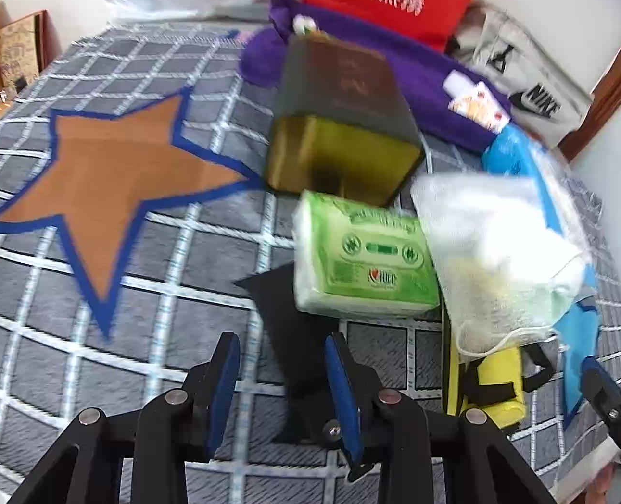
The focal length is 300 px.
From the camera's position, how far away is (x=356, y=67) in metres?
0.162

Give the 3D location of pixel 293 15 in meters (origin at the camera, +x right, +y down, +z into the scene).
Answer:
(-0.013, -0.299, 0.284)

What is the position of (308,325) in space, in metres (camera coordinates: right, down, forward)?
(-0.001, 0.035, 0.140)

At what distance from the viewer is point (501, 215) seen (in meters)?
0.147

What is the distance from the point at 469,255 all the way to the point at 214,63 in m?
0.263

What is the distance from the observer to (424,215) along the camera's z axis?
15.5 centimetres

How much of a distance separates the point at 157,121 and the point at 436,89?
329 mm

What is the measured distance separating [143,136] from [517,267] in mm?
246

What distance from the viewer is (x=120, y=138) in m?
0.161

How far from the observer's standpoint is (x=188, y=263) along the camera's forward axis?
0.138 m

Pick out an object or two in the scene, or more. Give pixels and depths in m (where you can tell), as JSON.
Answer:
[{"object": "green tissue pack", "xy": [363, 258], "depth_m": 0.134}, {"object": "dark box", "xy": [339, 119], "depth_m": 0.127}, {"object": "white mesh pouch", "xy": [493, 258]}]

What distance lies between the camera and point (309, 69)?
5.74 inches

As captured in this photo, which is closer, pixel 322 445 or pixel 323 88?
pixel 322 445

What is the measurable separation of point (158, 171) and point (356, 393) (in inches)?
6.30

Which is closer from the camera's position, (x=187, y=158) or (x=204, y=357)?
(x=204, y=357)

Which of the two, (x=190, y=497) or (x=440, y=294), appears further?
(x=440, y=294)

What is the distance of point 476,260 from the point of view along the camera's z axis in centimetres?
14.2

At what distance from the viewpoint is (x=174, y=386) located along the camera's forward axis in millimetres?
110
